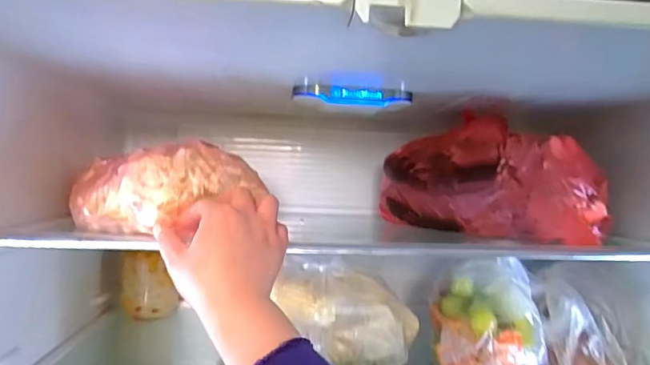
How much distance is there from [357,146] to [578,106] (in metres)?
0.325

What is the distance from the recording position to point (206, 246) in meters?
0.365

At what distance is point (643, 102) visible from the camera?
51.7 centimetres

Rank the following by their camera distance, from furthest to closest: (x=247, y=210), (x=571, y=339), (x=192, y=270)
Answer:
(x=571, y=339) > (x=247, y=210) > (x=192, y=270)

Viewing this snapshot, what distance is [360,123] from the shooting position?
0.754m

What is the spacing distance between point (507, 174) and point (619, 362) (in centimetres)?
23.5

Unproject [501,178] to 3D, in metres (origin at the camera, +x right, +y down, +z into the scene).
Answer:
(0.191, -0.004, 0.504)

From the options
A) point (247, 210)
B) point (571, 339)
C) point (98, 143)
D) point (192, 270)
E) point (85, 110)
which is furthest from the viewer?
point (98, 143)

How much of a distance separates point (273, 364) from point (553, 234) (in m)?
0.339

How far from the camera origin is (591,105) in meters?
0.567

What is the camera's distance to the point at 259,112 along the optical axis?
772mm

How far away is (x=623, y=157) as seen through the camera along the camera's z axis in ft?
1.794

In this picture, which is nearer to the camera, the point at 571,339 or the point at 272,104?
the point at 571,339

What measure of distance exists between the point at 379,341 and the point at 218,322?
25.8cm

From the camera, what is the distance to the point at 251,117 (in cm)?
77.2

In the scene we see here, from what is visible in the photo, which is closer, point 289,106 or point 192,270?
point 192,270

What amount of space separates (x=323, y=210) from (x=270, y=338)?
0.496 m

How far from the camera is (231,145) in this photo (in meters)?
0.786

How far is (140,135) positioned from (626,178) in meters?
0.691

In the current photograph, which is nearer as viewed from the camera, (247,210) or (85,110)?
(247,210)

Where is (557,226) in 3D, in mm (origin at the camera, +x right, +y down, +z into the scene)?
(242, 45, 486)

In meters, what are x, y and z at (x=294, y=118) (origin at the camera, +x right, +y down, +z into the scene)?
(-0.050, -0.107, 0.777)

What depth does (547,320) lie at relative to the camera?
56.2cm
